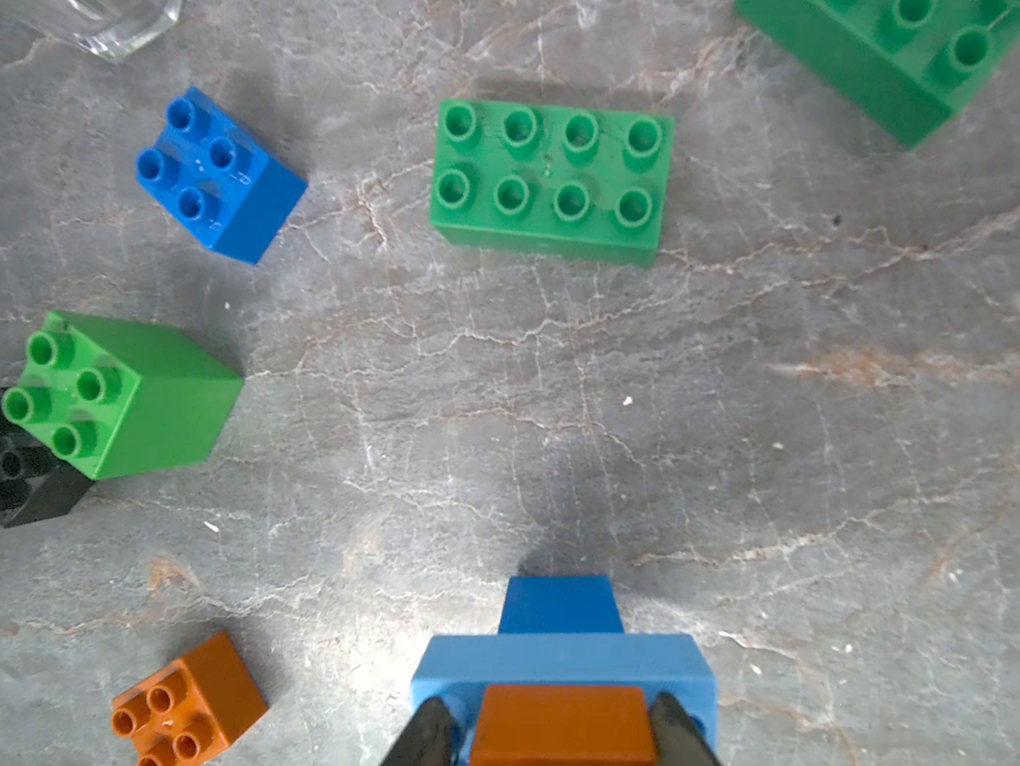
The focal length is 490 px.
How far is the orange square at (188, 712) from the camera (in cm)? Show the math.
Actual span ~ 3.1 cm
Opposite edges: (161, 669), (215, 756)
Span in pixels = sqrt((215 - 161)**2 + (756 - 669)**2) = 102 px
Depth = focal length * actual span / span in pixels = 490 * 3.1 / 102 = 14.9 cm
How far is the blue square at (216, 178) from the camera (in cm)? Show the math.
Actual span ~ 3.1 cm
Opposite edges: (179, 223), (253, 137)
Span in pixels = sqrt((253 - 179)**2 + (223 - 137)**2) = 113 px
Depth = focal length * actual span / span in pixels = 490 * 3.1 / 113 = 13.4 cm
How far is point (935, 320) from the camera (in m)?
0.142
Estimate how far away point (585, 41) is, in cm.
14.7
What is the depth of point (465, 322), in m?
0.158
